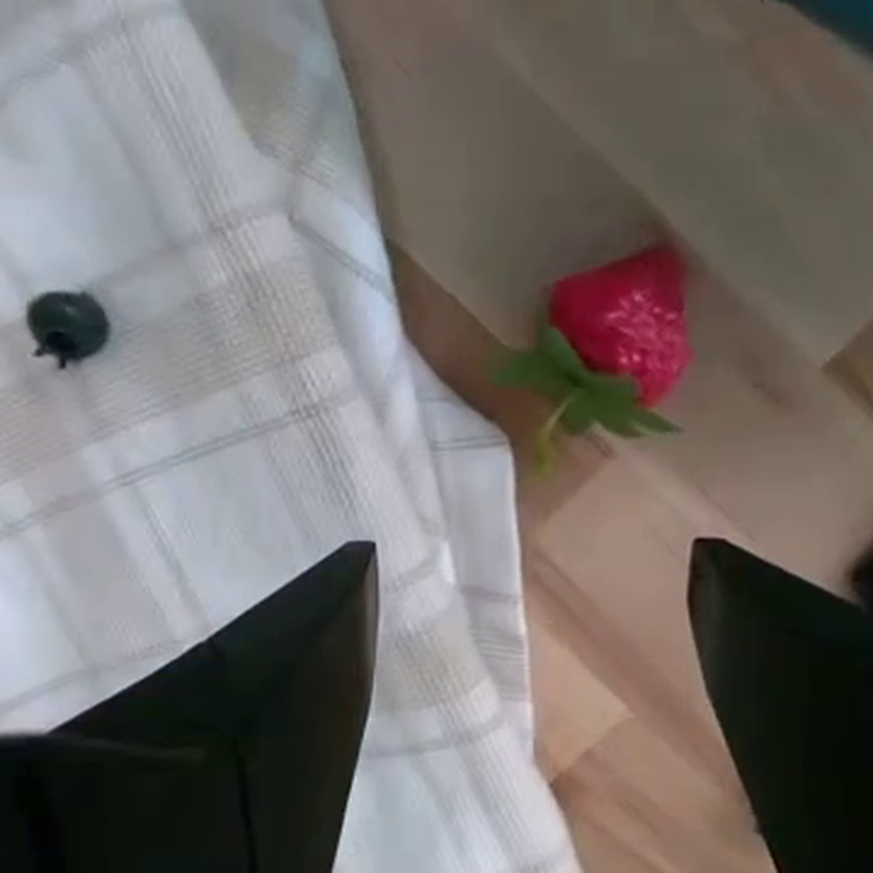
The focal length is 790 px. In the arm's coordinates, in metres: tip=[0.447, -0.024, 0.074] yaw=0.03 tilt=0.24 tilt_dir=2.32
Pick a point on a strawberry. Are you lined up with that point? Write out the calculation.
Strawberry: at (607, 360)
Going straight down, the gripper lands at: (568, 459)
Offset right in the picture ≈ 0.008 m
Offset up in the picture ≈ 0.026 m
Picture right, in the arm's axes = (cos(yaw), sin(yaw)) = (cos(0.03), sin(0.03)) = (1.000, 0.030)
Picture up, in the arm's axes = (-sin(yaw), cos(yaw)) = (-0.030, 1.000)
Move = offset right × picture right + offset up × picture up = 0.008 × (1.000, 0.030) + 0.026 × (-0.030, 1.000) = (0.007, 0.026) m
Goal = tip + move = (0.447, -0.024) + (0.007, 0.026) = (0.454, 0.002) m
Distance to move = √(0.007² + 0.026²) = 0.027 m
Lined up (within 0.02 m)? 0.027 ≥ 0.02, so no
